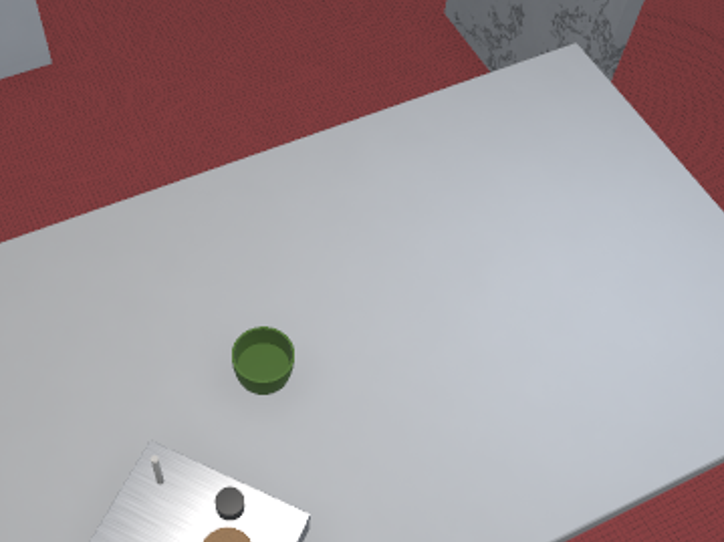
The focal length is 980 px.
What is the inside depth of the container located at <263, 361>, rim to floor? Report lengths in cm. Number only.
2.7
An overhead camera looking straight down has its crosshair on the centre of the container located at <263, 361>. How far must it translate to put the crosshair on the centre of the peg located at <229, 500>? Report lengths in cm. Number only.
16.4
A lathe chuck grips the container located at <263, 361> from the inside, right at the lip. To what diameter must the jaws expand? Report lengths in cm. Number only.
5.9
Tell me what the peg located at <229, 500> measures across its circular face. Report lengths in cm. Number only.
2.6
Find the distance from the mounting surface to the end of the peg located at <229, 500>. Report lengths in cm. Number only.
1.7
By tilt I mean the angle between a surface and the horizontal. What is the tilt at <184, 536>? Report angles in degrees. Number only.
0
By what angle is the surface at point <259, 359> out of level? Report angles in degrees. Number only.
0
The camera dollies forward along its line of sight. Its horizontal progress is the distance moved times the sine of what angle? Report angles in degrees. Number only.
33
